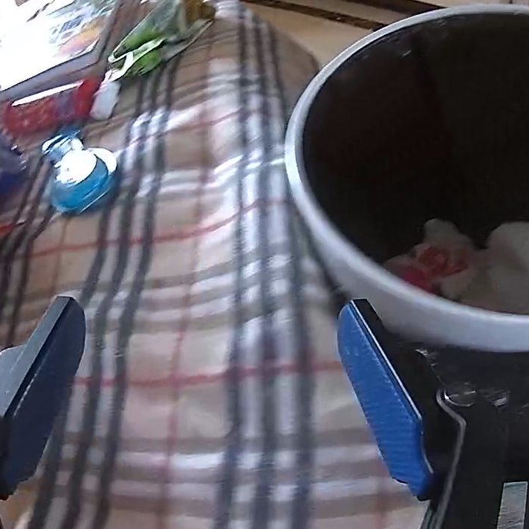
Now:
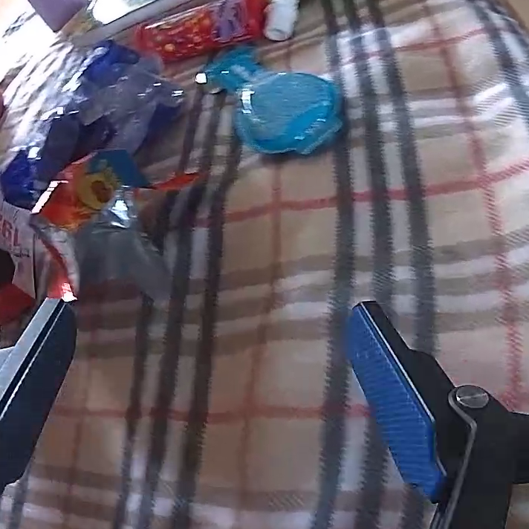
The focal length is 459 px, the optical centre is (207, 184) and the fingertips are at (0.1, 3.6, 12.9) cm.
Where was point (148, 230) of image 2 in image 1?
out of view
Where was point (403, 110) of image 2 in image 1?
[157, 180]
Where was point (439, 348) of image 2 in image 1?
[129, 344]
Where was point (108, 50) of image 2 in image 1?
out of view
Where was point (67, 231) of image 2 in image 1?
out of view
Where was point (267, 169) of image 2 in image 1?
[61, 222]
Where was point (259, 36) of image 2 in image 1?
[87, 116]
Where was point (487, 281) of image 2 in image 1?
[175, 302]
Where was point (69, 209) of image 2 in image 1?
out of view
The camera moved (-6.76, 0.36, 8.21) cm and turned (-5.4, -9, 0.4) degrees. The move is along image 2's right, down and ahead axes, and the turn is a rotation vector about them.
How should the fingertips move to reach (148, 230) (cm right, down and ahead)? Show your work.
In image 1: out of view, so can't triangulate
Depth by eye ≈ 19.9 cm
Right of the camera = (x − centre x) × depth / focal length = (148 − 207) × 19.9 / 459 = -2.6 cm
Down from the camera = (y − centre y) × depth / focal length = (230 − 184) × 19.9 / 459 = 2.0 cm
Offset = (right, down, depth) − fingertips = (-2.6, 2.0, 19.9) − (0.1, 3.6, 12.9) = (-2.7, -1.6, 7.0) cm
Is that point where the fingertips would close? no
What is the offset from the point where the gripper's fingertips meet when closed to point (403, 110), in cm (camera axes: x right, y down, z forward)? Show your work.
In image 1: (157, 180)
Lens distortion: too large to triangulate
Depth by eye ≈ 17.4 cm
Right of the camera ≈ 8.0 cm
Down from the camera ≈ -3.1 cm
Offset = (right, down, depth) − fingertips = (8.0, -3.1, 17.4) − (0.1, 3.6, 12.9) = (7.9, -6.7, 4.5) cm
Is that point where the fingertips would close? no
